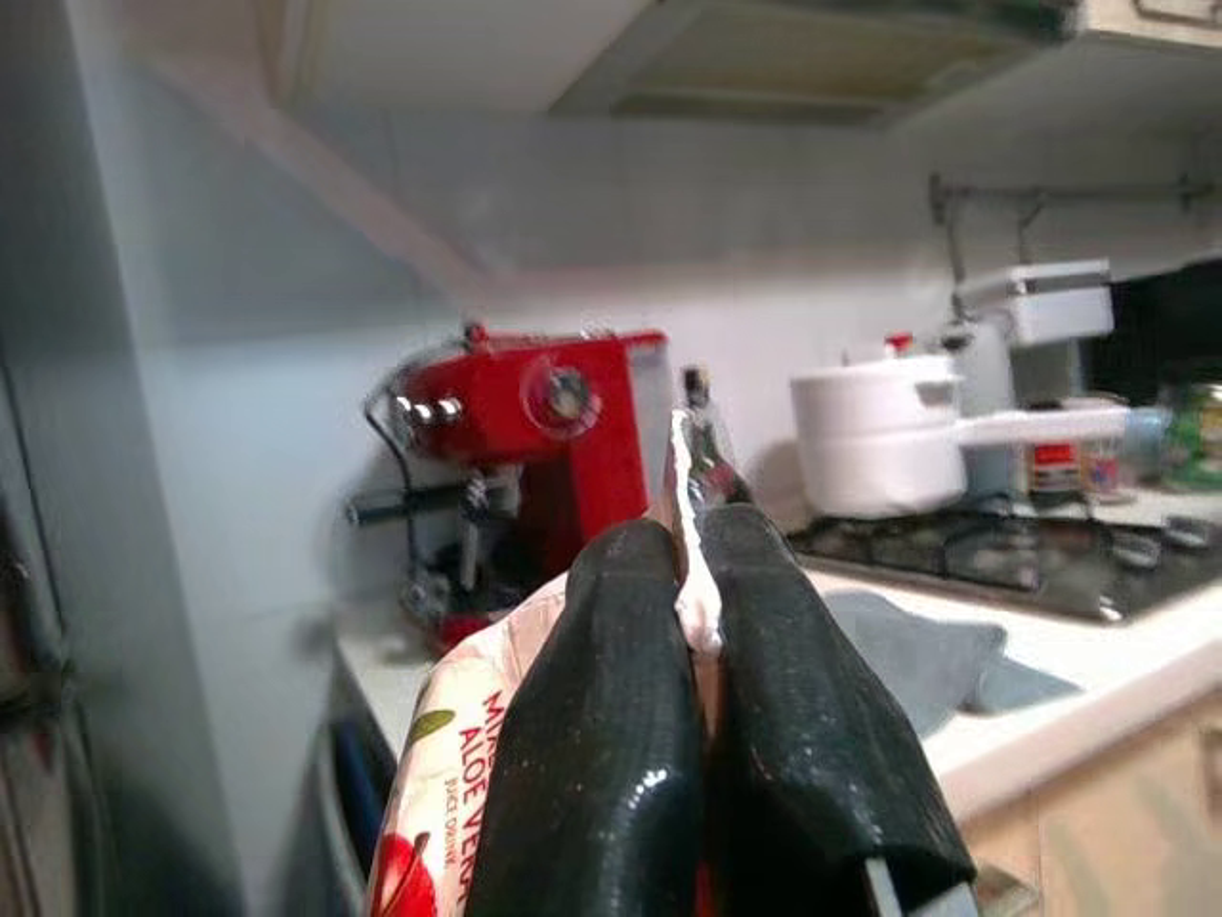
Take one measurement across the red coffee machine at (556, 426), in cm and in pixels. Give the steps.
Actual size ≈ 28.8 cm
Opposite edges: (399, 515), (665, 365)
Apparent size = sqrt((665 - 399)^2 + (515 - 365)^2) = 305 px
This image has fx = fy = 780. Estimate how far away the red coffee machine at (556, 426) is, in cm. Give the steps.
Distance from the camera = focal length * actual size / apparent size = 780 * 28.8 / 305 = 73.7 cm
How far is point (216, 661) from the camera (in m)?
0.768
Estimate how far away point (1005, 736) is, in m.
0.449
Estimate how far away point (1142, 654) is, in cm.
52.7
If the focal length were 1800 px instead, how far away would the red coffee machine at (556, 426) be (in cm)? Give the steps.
Distance from the camera = focal length * actual size / apparent size = 1800 * 28.8 / 305 = 170.0 cm
